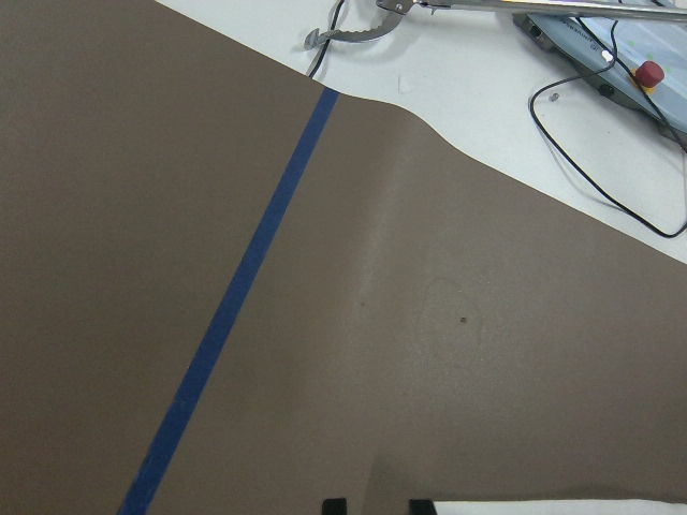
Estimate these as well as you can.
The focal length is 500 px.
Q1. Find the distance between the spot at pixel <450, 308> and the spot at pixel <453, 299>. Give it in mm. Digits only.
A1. 6

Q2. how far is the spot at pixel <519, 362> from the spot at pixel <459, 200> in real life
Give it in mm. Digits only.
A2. 106

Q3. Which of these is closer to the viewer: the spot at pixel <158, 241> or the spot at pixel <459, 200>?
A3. spot at pixel <158, 241>

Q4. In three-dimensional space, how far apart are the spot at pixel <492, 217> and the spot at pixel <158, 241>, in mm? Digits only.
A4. 202

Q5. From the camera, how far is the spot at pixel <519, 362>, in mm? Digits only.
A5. 282

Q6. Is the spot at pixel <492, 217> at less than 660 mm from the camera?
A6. yes

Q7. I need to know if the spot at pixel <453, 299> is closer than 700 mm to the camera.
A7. yes

